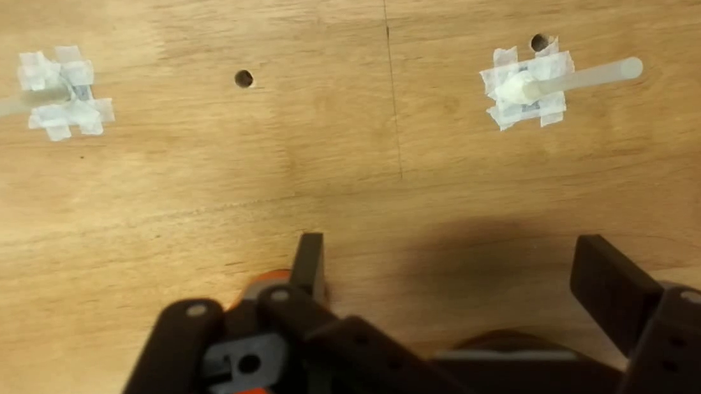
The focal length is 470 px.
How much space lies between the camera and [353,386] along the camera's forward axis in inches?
3.37

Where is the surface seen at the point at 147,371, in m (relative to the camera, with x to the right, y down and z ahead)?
(-0.038, 0.033, 0.089)

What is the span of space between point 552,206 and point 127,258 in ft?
0.854

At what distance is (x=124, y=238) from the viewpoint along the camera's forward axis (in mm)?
289

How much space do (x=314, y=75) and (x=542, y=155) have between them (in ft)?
0.448

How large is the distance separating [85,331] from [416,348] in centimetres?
21.8

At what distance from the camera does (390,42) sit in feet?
0.816

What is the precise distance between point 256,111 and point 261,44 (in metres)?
0.036

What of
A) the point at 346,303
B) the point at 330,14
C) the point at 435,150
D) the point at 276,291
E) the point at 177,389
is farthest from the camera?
the point at 346,303

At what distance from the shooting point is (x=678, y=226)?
279 millimetres

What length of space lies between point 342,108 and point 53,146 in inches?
6.58

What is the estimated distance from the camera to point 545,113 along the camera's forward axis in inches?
10.16

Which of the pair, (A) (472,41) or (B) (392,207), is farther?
(B) (392,207)

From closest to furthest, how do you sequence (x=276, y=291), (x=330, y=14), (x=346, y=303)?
(x=276, y=291)
(x=330, y=14)
(x=346, y=303)

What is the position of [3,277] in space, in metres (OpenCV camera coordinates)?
(-0.218, 0.050, 0.298)

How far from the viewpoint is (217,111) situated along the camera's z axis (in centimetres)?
26.3

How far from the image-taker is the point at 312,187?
10.87 inches

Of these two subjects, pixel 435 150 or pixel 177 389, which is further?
pixel 435 150

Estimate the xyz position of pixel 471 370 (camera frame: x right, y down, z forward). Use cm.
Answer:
(2.4, 3.4, 9.2)

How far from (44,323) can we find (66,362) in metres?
0.031

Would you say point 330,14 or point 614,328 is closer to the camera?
point 614,328

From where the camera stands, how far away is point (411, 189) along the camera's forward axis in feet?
0.902

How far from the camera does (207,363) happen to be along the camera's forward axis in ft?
0.325
